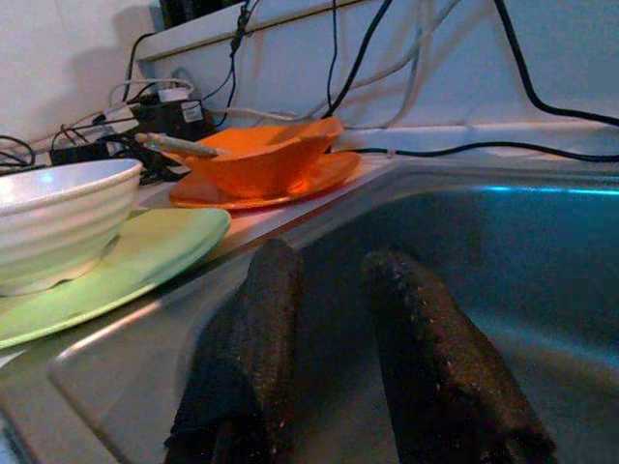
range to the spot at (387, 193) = 392 millimeters
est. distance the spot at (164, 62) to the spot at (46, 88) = 228 millimeters
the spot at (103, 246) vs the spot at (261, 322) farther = the spot at (103, 246)
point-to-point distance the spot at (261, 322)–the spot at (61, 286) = 245 millimeters
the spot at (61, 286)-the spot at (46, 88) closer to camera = the spot at (61, 286)
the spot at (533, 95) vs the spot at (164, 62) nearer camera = the spot at (533, 95)
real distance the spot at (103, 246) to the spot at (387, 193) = 259 millimeters
